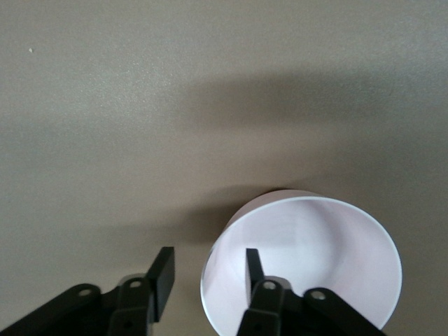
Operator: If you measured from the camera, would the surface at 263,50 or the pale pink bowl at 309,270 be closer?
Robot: the surface at 263,50
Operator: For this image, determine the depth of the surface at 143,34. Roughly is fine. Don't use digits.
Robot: six inches
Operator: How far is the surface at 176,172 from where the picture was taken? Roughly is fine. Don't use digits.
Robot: seven inches
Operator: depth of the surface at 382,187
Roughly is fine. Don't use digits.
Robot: seven inches
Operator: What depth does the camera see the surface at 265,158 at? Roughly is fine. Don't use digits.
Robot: seven inches
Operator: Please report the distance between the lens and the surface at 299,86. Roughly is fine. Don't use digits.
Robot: seven inches
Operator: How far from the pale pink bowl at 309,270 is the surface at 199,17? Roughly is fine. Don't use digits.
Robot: seven inches
